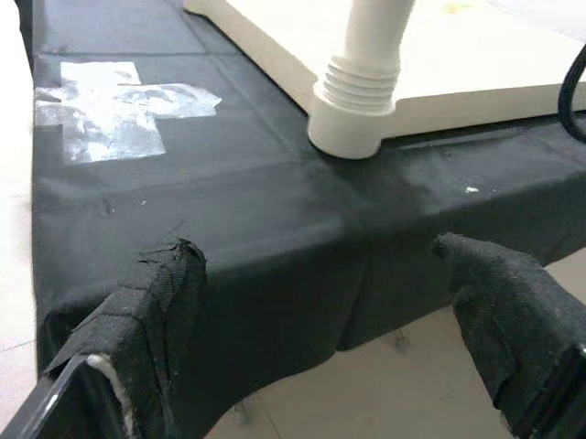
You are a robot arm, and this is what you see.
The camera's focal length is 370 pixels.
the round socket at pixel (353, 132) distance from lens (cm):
23.3
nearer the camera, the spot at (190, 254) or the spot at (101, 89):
spot at (190, 254)
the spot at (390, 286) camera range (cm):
23.4
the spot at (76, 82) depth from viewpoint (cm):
27.5
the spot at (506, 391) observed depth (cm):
7.2
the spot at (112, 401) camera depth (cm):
6.1
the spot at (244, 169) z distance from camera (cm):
22.5
